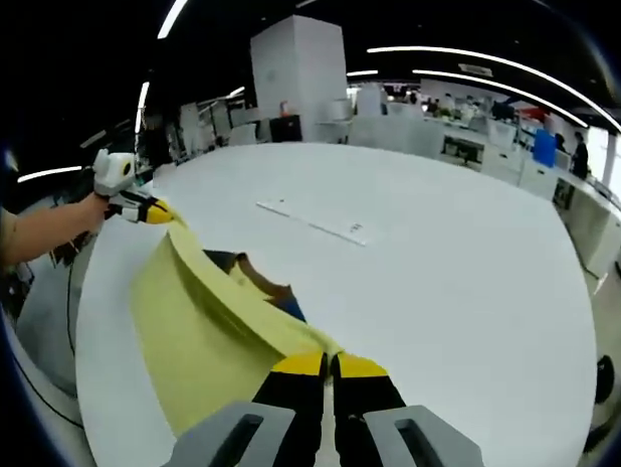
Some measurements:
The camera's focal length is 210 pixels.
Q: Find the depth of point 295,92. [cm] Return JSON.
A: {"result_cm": 242.6}
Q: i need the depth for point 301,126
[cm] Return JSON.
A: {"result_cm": 260.2}
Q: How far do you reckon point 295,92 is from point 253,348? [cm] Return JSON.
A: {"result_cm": 303.5}
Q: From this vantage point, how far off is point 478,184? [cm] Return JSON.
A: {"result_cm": 44.6}
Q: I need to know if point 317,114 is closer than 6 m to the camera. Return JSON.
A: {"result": true}
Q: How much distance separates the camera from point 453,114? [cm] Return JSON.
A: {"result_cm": 350.4}
